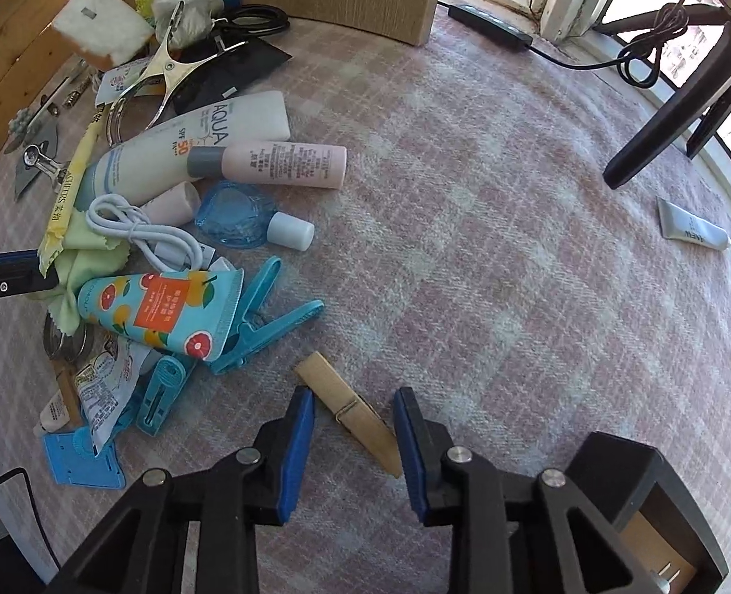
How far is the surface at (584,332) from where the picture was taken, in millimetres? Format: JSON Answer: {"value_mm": 129}
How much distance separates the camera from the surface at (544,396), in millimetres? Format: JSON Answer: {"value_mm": 125}
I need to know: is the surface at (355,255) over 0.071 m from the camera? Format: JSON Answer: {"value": true}
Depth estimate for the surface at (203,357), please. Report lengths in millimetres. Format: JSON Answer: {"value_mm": 101}
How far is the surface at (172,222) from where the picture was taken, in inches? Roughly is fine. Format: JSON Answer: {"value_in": 5}
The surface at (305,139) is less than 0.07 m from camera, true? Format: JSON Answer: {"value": false}
